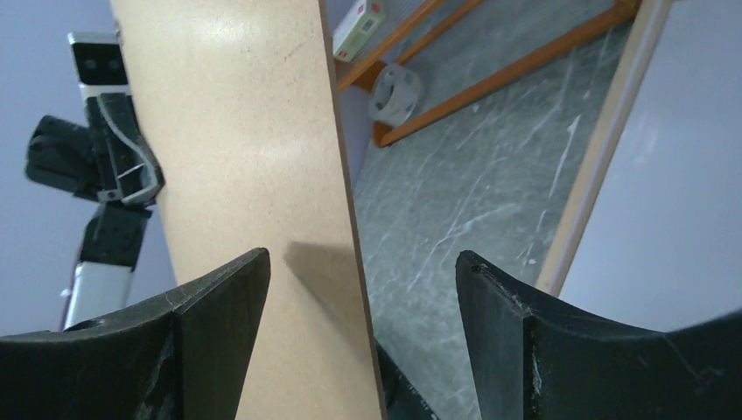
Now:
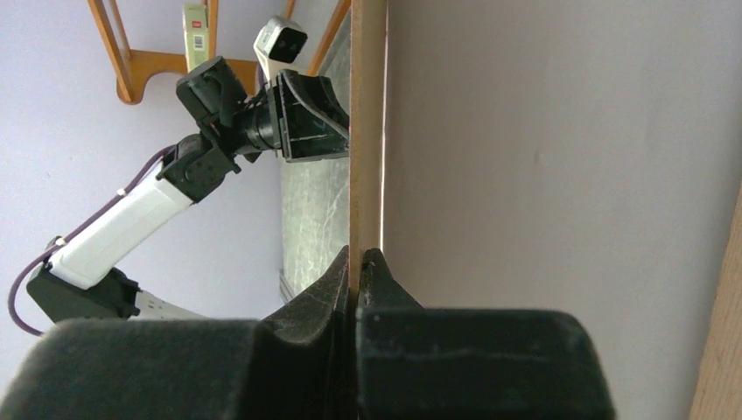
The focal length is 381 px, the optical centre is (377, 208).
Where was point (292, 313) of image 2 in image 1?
on the gripper
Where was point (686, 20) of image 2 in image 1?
out of view
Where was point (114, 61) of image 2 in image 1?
hidden
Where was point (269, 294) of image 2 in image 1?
hidden
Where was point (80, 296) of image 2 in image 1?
hidden
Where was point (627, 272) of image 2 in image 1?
out of view
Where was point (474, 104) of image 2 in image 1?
out of view
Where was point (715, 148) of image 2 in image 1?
out of view
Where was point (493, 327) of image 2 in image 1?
on the gripper
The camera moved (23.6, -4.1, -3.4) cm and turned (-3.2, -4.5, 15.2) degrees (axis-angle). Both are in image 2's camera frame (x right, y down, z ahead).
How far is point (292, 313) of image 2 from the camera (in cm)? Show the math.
In image 1: it moves with the camera, so can't triangulate
Depth by eye ≈ 8.2 cm
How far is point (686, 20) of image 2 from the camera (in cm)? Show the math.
In image 1: out of view, so can't triangulate
Depth by eye ≈ 15.6 cm
